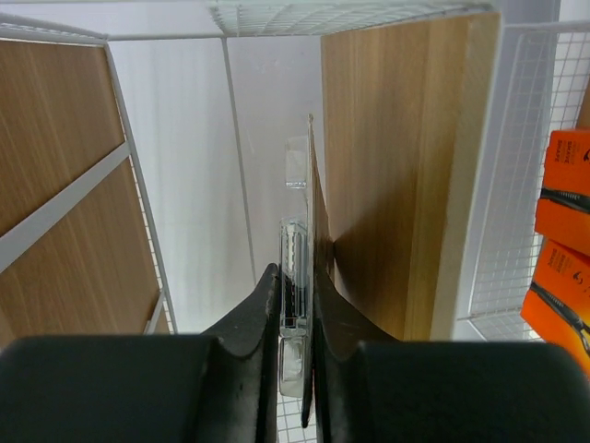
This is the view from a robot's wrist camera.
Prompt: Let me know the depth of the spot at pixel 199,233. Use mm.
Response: 406

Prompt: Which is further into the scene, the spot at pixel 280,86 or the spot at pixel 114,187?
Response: spot at pixel 280,86

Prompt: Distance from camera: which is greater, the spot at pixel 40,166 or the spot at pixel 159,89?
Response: spot at pixel 159,89

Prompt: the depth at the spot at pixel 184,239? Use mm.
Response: 405

